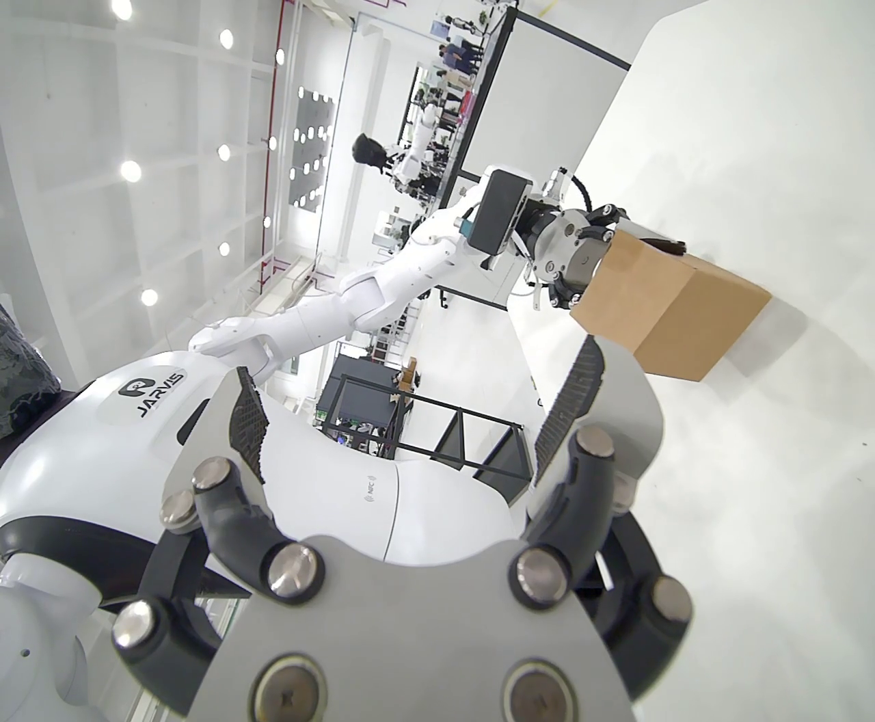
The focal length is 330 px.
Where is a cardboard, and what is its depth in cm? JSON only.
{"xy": [679, 312], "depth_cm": 21.2}
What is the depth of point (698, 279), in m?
0.199
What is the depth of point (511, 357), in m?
2.480
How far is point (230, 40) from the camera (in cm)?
424.2
